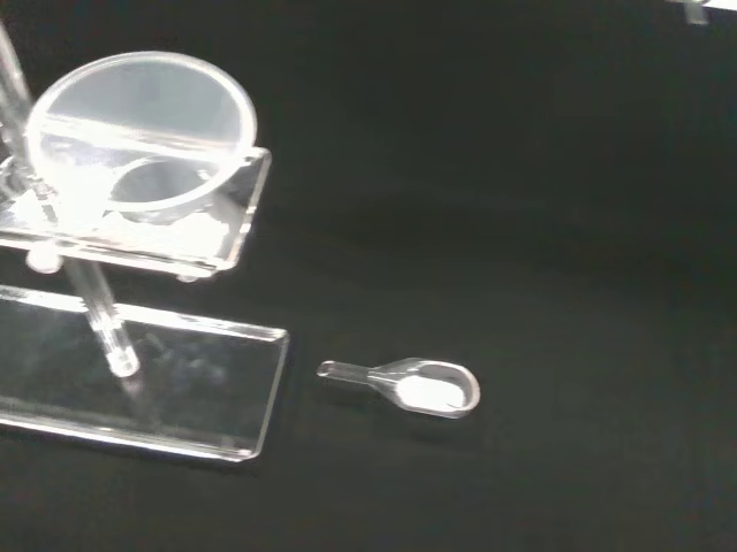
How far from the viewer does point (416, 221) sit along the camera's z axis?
1.893ft

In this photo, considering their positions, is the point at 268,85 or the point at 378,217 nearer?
the point at 378,217

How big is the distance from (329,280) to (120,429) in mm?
180

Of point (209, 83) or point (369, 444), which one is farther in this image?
point (369, 444)

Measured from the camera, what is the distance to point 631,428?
18.71 inches

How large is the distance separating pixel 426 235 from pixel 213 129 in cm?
26.7

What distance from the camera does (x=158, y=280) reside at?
0.52 meters

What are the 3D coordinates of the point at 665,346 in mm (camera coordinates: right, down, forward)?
(214, 51, 518)

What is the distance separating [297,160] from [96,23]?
0.28 meters

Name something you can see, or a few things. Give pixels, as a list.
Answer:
- small clear scoop (409, 383)

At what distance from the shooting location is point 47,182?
316mm

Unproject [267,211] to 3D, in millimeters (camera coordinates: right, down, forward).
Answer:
(-85, -54, 574)

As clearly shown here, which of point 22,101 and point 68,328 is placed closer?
point 22,101

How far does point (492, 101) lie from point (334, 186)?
7.58 inches

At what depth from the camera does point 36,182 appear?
31.5 centimetres

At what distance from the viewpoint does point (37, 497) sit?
422 mm

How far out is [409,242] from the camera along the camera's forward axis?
0.56m

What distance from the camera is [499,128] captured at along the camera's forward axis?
0.66 meters
